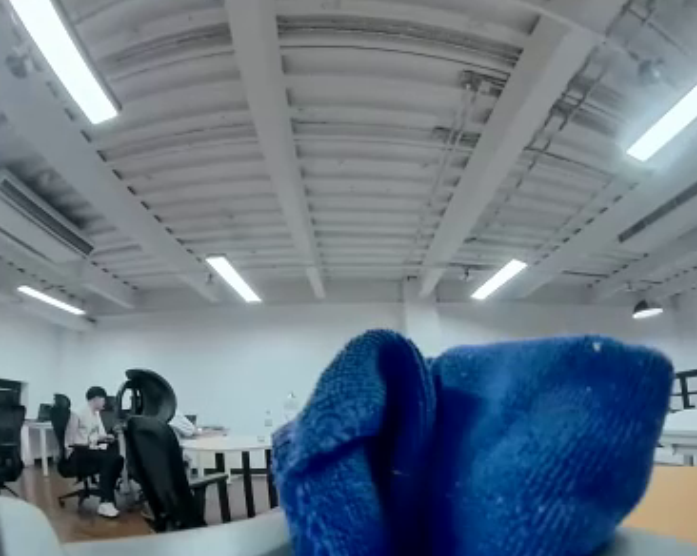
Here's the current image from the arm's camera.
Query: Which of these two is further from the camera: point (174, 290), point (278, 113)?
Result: Point (174, 290) is deeper.
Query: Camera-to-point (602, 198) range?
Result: Estimated at 2.28 m.
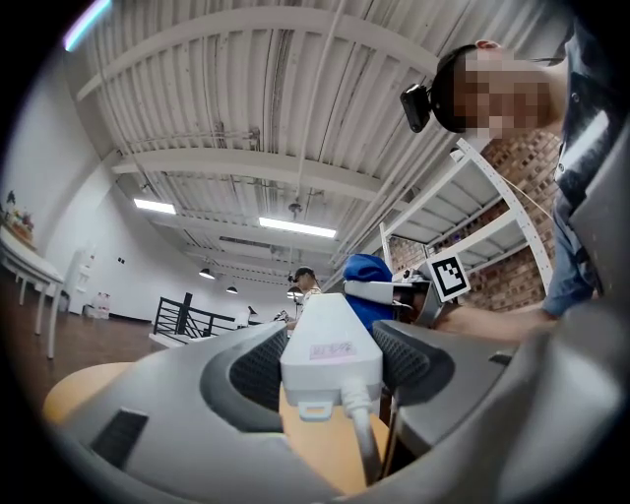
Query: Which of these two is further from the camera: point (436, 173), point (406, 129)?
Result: Point (436, 173) is deeper.
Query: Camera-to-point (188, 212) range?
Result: Estimated at 2.53 m.
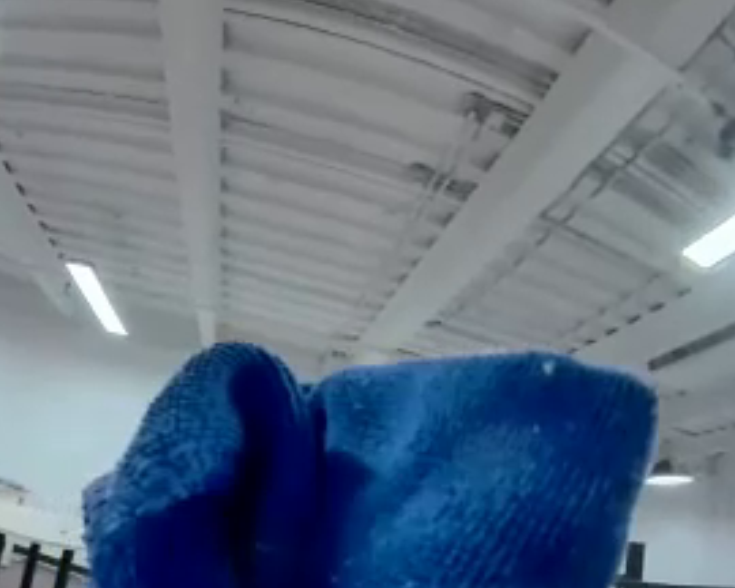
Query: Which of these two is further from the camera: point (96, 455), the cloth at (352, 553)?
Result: Point (96, 455) is deeper.
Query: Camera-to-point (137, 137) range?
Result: Estimated at 2.13 m.
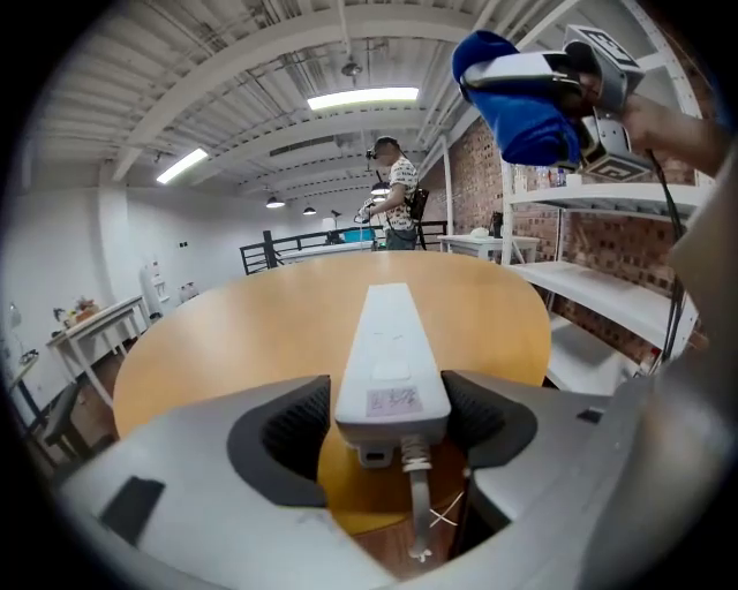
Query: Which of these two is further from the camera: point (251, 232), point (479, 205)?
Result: Point (251, 232) is deeper.
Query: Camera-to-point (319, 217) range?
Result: Estimated at 4.79 m.
